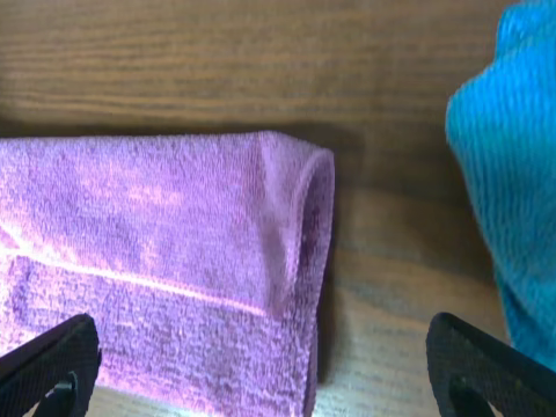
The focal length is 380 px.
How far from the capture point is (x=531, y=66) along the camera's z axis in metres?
0.102

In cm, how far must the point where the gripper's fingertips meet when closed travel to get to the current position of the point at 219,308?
6.0

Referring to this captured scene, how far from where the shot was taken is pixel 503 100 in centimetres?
10.6

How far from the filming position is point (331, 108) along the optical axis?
157 mm

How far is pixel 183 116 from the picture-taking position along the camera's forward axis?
0.179 metres

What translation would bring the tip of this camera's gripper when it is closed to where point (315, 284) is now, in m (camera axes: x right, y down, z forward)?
(0.019, -0.006, 0.046)

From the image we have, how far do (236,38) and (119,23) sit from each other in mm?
73

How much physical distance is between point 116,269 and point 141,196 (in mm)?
36

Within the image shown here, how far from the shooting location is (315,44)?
161 millimetres

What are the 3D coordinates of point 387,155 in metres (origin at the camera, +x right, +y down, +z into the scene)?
(0.042, -0.021, 0.149)

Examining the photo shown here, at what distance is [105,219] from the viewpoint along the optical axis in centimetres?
16.0

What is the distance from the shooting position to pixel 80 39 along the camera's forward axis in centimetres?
20.4

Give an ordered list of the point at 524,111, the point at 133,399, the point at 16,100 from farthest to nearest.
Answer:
the point at 16,100 > the point at 133,399 > the point at 524,111

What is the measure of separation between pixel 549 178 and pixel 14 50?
0.911ft

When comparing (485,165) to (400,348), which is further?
(400,348)

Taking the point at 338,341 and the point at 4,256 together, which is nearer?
the point at 338,341

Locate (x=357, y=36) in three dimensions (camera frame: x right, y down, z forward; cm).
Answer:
(3.2, -7.1, 15.6)

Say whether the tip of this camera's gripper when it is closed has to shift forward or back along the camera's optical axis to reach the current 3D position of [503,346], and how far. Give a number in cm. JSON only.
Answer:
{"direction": "back", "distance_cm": 2.0}

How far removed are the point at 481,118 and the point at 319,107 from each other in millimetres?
66

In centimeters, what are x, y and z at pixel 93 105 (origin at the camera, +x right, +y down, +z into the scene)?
(-10.0, -5.6, 19.7)

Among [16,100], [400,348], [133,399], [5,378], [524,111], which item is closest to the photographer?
[5,378]

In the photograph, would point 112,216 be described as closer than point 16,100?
Yes

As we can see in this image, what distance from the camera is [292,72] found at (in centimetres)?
16.4

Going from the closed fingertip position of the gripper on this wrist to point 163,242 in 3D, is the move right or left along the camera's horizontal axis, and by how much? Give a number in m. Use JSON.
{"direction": "left", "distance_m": 0.042}

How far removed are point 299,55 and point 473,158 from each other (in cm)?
8.7

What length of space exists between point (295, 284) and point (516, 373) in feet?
0.268

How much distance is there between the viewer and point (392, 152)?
14.8 cm
